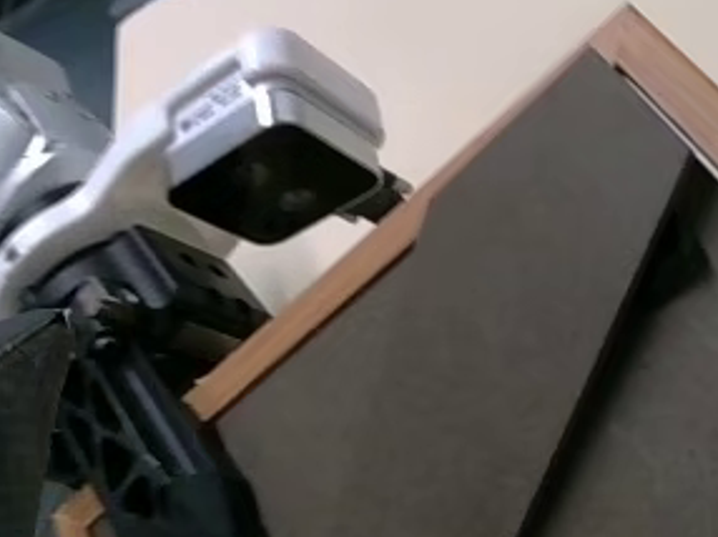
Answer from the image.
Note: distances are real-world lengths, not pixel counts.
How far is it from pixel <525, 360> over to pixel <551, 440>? 0.6 inches
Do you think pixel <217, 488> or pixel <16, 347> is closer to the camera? pixel <16, 347>
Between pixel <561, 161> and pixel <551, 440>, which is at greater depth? pixel <561, 161>
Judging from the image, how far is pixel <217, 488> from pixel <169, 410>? 0.9 inches
